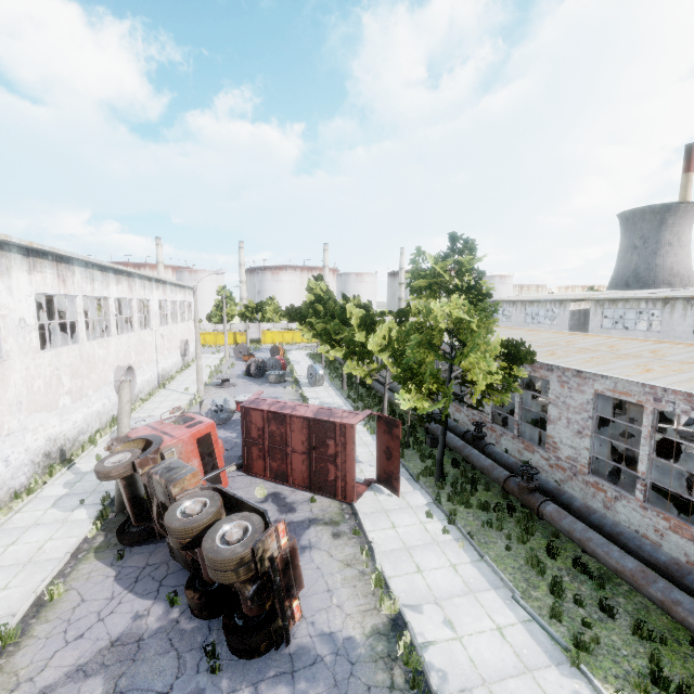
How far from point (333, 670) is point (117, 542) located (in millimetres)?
7994

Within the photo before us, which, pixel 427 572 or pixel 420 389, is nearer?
pixel 427 572

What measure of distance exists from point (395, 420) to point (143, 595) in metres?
9.02

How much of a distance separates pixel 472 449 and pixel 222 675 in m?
11.3

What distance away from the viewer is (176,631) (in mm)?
7984

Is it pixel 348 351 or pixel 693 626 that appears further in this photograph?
pixel 348 351

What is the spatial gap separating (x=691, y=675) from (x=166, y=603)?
11.6 m

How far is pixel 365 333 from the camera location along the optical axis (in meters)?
19.7

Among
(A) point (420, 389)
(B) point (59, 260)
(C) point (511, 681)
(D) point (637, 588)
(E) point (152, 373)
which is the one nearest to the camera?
(C) point (511, 681)

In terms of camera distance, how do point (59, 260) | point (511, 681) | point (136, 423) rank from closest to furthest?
point (511, 681), point (59, 260), point (136, 423)

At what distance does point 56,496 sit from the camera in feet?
44.9

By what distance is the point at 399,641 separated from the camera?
291 inches

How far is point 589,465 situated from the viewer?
509 inches

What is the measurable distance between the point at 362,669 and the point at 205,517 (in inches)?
179

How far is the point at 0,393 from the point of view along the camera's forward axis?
12953 mm

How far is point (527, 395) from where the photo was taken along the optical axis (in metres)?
20.0

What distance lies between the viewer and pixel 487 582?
368 inches

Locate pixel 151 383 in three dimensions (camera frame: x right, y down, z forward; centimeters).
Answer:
(-1681, 312, 2980)

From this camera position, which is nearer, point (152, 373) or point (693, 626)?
point (693, 626)

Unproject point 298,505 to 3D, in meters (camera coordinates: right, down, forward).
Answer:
(-1.80, 5.93, 12.96)

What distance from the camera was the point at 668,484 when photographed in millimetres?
12656

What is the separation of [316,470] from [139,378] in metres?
20.3

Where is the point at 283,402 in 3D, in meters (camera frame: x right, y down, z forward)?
(-2.83, 2.49, 15.46)
